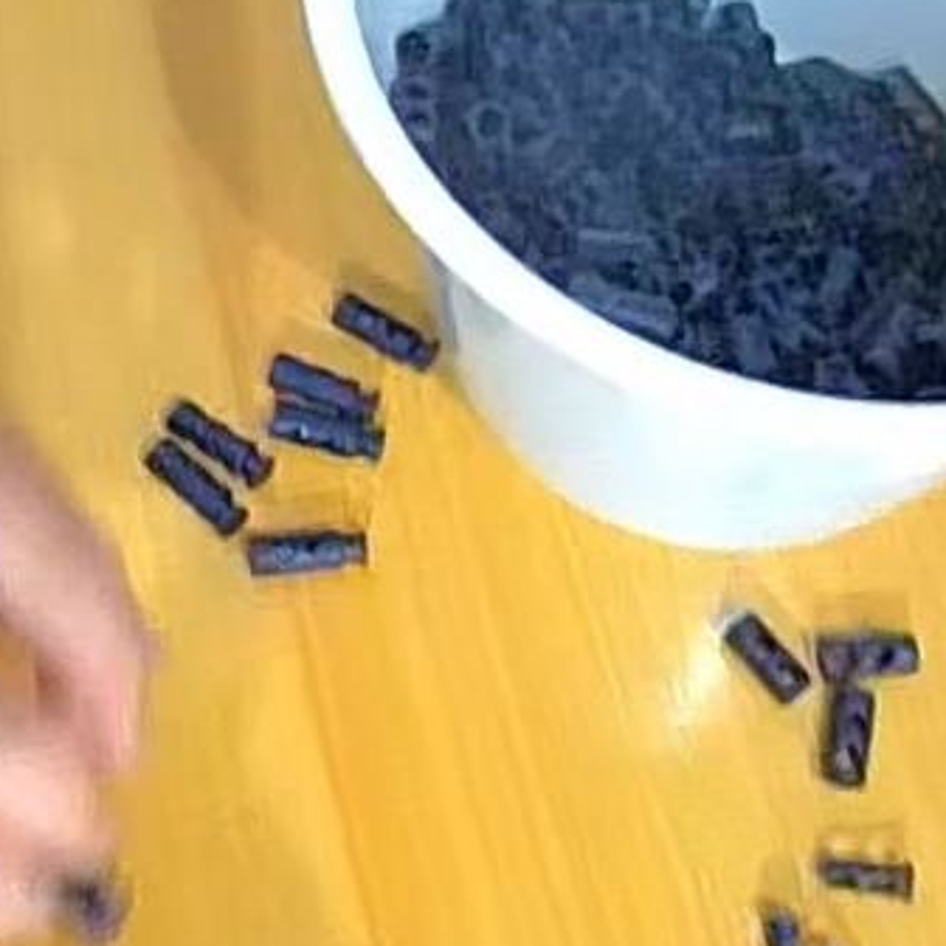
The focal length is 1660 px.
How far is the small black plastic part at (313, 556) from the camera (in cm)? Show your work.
Edges: (244, 558), (369, 547)
Actual size ≈ 2.4 cm
Apparent size = √((369 − 244)² + (558 − 547)²) = 125 px
Distance = focal length × actual size ÷ apparent size = 1660 × 2.4 ÷ 125 = 31.9 cm
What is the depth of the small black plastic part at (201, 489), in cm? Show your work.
Edges: (148, 445), (243, 531)
Actual size ≈ 2.6 cm
Apparent size = √((243 − 148)² + (531 − 445)²) = 128 px
Distance = focal length × actual size ÷ apparent size = 1660 × 2.6 ÷ 128 = 33.7 cm
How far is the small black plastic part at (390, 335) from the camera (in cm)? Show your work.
Edges: (331, 303), (436, 364)
Actual size ≈ 2.5 cm
Apparent size = √((436 − 331)² + (364 − 303)²) = 121 px
Distance = focal length × actual size ÷ apparent size = 1660 × 2.5 ÷ 121 = 34.3 cm
